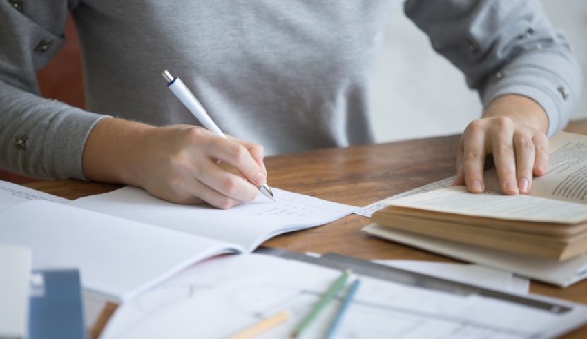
(1) Distance, the white pen at (201,113) to the ruler at (415,279)?
a. 0.108 meters b. 0.246 meters c. 0.163 meters
Solution: b. 0.246 meters
(2) distance camera the ruler
a. 0.672 meters b. 0.185 meters c. 0.352 meters d. 0.097 meters
Solution: a. 0.672 meters
(3) Find out if the white pen is farther than 0.3 meters from the camera
a. No b. Yes
Solution: b. Yes
(4) how far is it pixel (540,101) to pixel (4,105)
a. 0.498 meters b. 0.272 meters
Solution: a. 0.498 meters
(5) Tell me how far into the scene pixel (540,101) sits, measured from the camera.
a. 0.215 meters b. 0.982 meters c. 0.592 meters d. 0.357 meters
Solution: b. 0.982 meters
(6) In this picture, how far from the camera is pixel (4,105)?
a. 0.513 meters b. 1.648 meters c. 0.919 meters
Solution: c. 0.919 meters
(7) I'd like the distance from the camera to pixel (227,56).
a. 0.647 meters b. 1.043 meters
Solution: b. 1.043 meters
(8) Is the gap between the camera and pixel (193,29) smaller than 0.7 meters?
a. No b. Yes
Solution: a. No
